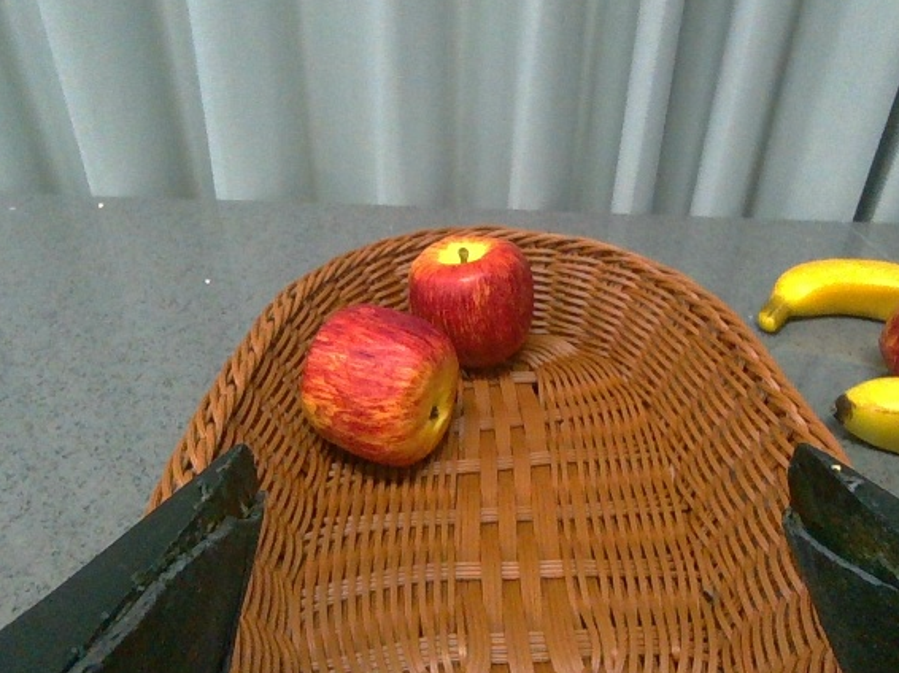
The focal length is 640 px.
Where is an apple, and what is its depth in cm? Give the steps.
Pixel: (380, 381)
Edge pixels: (305, 359), (453, 408)
Size in the image = sqrt((453 - 305)**2 + (408 - 359)**2) = 156 px
Actual size ~ 6.9 cm
Depth = focal length * actual size / size in the image = 640 * 6.9 / 156 = 28.3 cm
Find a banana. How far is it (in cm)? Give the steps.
Pixel: (866, 288)
Edge pixels: (842, 258), (849, 315)
Size in the image = sqrt((849 - 842)**2 + (315 - 258)**2) = 57 px
Actual size ~ 4.1 cm
Depth = focal length * actual size / size in the image = 640 * 4.1 / 57 = 46.0 cm
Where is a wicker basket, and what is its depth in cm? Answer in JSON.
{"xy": [585, 540], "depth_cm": 26.1}
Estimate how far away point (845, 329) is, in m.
0.437
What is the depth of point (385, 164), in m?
0.613
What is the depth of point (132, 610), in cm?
6.5
